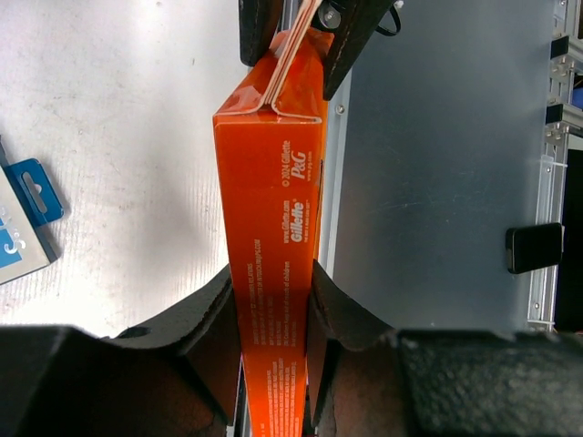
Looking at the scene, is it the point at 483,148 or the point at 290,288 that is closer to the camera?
the point at 290,288

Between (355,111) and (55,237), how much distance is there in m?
0.347

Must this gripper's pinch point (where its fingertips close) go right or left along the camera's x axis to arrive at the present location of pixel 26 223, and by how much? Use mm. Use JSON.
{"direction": "left", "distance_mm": 190}

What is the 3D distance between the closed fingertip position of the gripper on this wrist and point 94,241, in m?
0.235

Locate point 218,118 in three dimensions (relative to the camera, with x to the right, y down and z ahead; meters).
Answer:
(-0.016, -0.023, 0.078)

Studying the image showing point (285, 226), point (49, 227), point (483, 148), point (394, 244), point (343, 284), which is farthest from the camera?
point (483, 148)

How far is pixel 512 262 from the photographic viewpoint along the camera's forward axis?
0.582 m

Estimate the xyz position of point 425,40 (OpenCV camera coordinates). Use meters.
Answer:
(0.188, -0.251, 0.490)

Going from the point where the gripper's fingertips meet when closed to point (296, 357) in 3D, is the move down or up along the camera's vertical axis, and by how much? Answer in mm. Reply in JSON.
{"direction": "down", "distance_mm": 31}

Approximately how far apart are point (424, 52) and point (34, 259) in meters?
0.511

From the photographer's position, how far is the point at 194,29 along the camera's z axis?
34.7 cm

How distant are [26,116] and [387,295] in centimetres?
43.0

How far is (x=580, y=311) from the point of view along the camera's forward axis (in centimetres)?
71.6

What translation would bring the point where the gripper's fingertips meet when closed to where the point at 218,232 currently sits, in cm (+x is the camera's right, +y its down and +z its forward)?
(-6.8, -0.7, 21.5)

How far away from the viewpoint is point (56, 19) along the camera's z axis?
0.970ft

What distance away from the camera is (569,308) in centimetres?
69.5

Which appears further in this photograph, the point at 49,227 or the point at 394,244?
the point at 394,244

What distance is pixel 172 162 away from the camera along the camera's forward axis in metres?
0.342

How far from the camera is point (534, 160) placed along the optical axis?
0.616 m

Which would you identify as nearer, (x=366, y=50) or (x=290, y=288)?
(x=290, y=288)

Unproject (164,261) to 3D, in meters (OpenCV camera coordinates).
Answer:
(-0.120, 0.037, 0.342)

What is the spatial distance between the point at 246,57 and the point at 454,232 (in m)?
0.493

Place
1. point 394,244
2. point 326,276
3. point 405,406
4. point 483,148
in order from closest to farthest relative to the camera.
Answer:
point 405,406, point 326,276, point 394,244, point 483,148

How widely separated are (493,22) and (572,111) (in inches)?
8.96

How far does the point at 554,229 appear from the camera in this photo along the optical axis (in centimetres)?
63.1

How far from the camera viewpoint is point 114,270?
1.056 ft

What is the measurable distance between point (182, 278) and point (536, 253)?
587 millimetres
